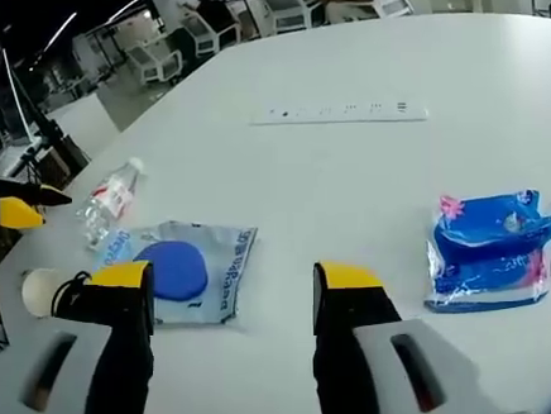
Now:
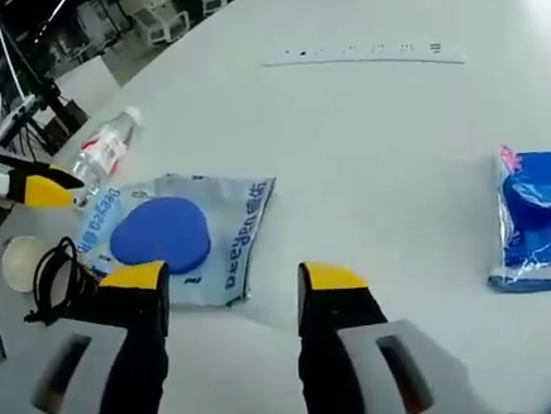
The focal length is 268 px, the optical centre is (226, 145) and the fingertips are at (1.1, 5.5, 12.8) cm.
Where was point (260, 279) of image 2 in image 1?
[247, 304]
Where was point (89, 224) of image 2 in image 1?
[103, 261]
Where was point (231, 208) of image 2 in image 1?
[224, 250]
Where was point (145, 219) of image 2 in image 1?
[154, 258]
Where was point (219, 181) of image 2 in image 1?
[214, 229]
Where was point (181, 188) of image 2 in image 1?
[182, 233]
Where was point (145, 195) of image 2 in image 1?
[152, 238]
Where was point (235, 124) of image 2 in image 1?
[227, 179]
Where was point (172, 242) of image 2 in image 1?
[176, 276]
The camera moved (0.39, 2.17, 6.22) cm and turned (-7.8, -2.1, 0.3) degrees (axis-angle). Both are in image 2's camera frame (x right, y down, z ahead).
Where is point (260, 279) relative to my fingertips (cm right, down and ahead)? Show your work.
Match in image 1: (247, 304)
Lens distortion: too large to triangulate
Depth ≈ 16.4 cm
Right of the camera ≈ 2.3 cm
Down from the camera ≈ 9.1 cm
From the fingertips = (right, down, depth) - fingertips = (2.3, 9.1, 16.4) - (1.1, 5.5, 12.8) = (1.2, 3.6, 3.6) cm
Between the fingers? no
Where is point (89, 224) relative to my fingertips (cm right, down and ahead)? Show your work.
Match in image 1: (103, 261)
Lens distortion: too large to triangulate
Depth ≈ 25.8 cm
Right of the camera ≈ -15.1 cm
Down from the camera ≈ 8.7 cm
From the fingertips = (right, down, depth) - fingertips = (-15.1, 8.7, 25.8) - (1.1, 5.5, 12.8) = (-16.2, 3.2, 13.0) cm
Between the fingers? no
